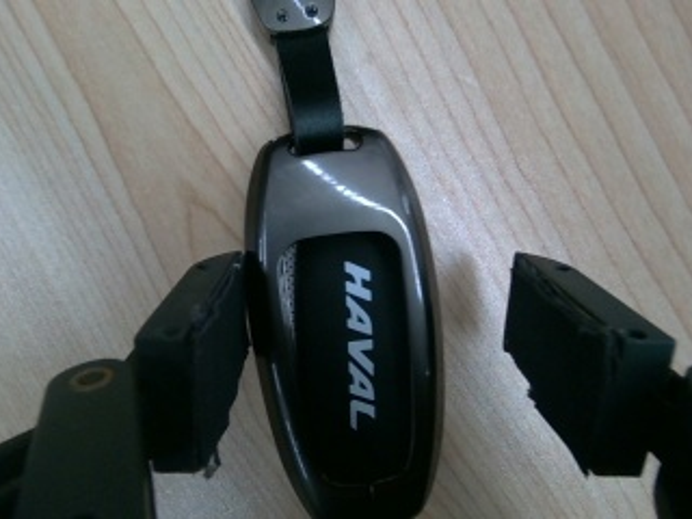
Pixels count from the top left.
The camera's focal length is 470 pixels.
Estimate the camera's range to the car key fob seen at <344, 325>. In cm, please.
10.1
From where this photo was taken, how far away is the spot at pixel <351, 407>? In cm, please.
9.4
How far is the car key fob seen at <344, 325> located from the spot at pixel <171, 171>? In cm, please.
5.6
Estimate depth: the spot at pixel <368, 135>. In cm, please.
10.2
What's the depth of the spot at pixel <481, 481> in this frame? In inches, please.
4.7
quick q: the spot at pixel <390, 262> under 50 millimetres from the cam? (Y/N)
N
